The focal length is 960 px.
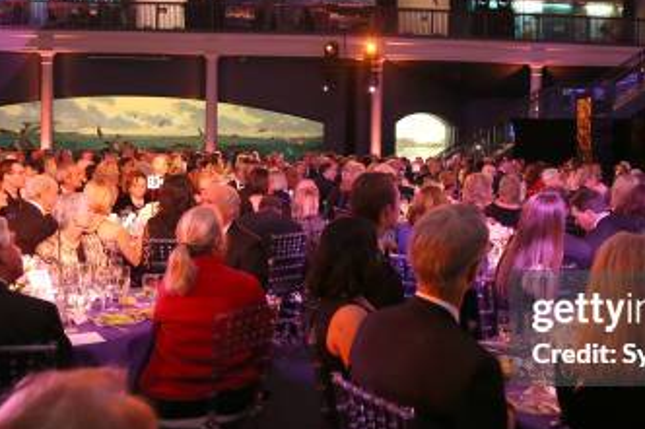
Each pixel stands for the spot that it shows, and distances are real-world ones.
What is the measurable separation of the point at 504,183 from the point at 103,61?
738 inches

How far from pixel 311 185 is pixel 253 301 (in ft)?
15.1

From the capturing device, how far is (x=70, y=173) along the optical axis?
10.4 m

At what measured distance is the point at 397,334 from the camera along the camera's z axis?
111 inches

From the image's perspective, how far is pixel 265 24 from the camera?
73.2 feet

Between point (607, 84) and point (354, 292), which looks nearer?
point (354, 292)

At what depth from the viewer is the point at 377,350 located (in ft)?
9.48

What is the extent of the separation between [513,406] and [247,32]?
64.0ft

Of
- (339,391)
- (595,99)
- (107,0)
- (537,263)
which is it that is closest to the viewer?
(339,391)

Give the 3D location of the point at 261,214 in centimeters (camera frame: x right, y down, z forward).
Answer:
(-47, 0, 753)

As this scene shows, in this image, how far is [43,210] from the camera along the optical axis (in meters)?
6.86

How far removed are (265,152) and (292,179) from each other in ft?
48.4

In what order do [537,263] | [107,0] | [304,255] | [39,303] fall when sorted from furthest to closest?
[107,0] → [304,255] → [537,263] → [39,303]

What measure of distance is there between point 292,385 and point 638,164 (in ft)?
45.6

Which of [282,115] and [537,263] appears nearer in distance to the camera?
[537,263]

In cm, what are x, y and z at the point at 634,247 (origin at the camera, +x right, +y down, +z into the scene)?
(93, 10, 280)

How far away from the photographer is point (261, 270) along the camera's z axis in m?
6.41

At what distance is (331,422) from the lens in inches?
131

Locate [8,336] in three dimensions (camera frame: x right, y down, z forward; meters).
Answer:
(-1.19, 0.46, 3.78)

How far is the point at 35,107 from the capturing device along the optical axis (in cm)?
2580

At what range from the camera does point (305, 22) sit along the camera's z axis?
73.3 ft

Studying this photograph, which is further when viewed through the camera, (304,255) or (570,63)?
(570,63)

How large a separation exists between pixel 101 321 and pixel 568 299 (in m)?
2.29
